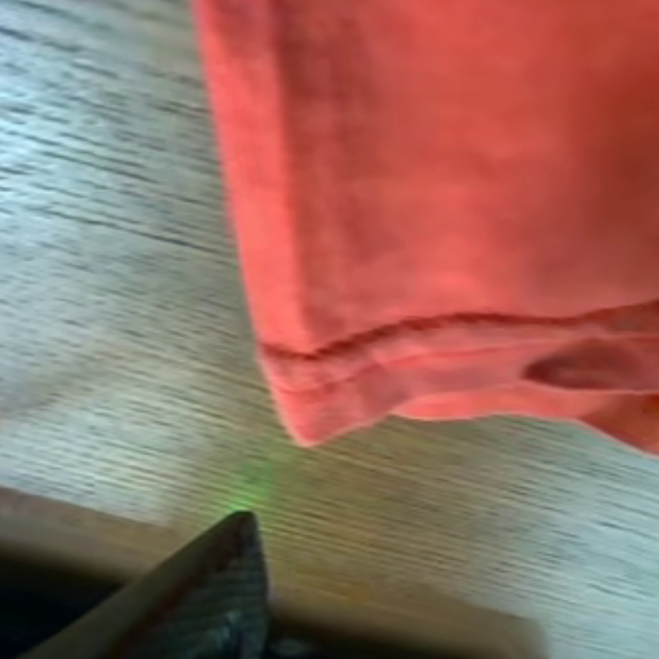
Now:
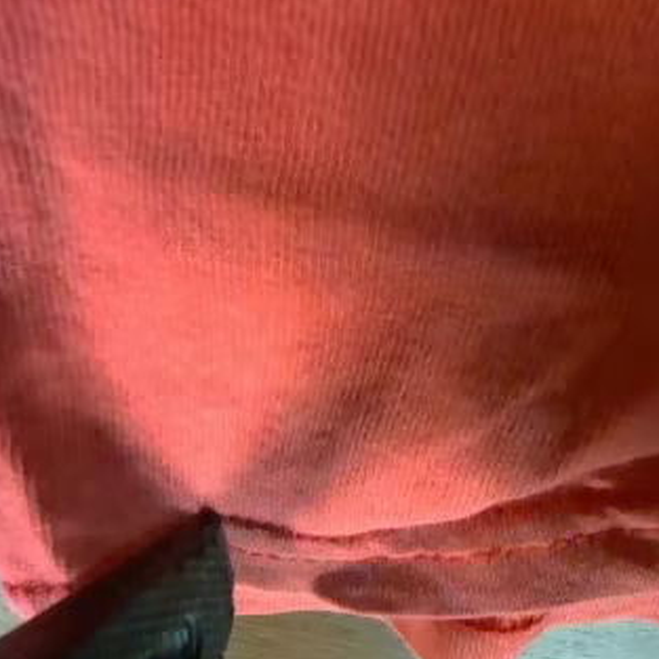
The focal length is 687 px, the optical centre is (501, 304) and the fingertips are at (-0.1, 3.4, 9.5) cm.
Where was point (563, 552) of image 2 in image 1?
out of view
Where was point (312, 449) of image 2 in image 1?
[555, 214]
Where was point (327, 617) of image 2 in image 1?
[519, 426]
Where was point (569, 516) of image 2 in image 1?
out of view
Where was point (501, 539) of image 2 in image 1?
out of view
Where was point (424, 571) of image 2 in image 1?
[632, 353]
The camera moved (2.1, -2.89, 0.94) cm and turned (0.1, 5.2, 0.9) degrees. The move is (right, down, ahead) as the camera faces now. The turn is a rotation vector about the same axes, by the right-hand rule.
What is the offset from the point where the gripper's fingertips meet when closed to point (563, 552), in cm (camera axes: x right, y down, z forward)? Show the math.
In image 1: out of view, so can't triangulate
Estimated depth ≈ 9.0 cm
Right of the camera = (x − centre x) × depth / focal length = (563 − 501) × 9.0 / 687 = 0.8 cm
Down from the camera = (y − centre y) × depth / focal length = (552 − 304) × 9.0 / 687 = 3.2 cm
From the fingertips = (right, down, depth) − fingertips = (0.8, 3.2, 9.0) − (-0.1, 3.4, 9.5) = (0.9, -0.2, -0.5) cm
If I closed now, would that point be between the fingertips? yes
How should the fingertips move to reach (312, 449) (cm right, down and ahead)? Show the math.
In image 1: (555, 214)
Lens distortion: small
Corrected for the turn = (555, 214) rotated by (-0.1, -5.2, -0.9) degrees = (491, 215)
Disparity in y = 215 − 449 = -234 px
Pixels from centre = 215 − 304 = -89 px
Depth = (focal length × move down − pixels from centre × move ahead) / disparity = (687 × (-2.89) − (-89) × 0.94) / (-234) = (-1985.43 − (-83.66)) / (-234) = -1901.77 / (-234) = 8.1 cm
Right of the camera = (x − centre x) × depth / focal length = (312 − 501) × 8.1 / 687 = -2.2 cm
Down from the camera = (y − centre y) × depth / focal length = (449 − 304) × 8.1 / 687 = 1.7 cm
From the fingertips = (right, down, depth) − fingertips = (-2.2, 1.7, 8.1) − (-0.1, 3.4, 9.5) = (-2.1, -1.7, -1.4) cm
If I closed now, would that point be between the fingertips? no
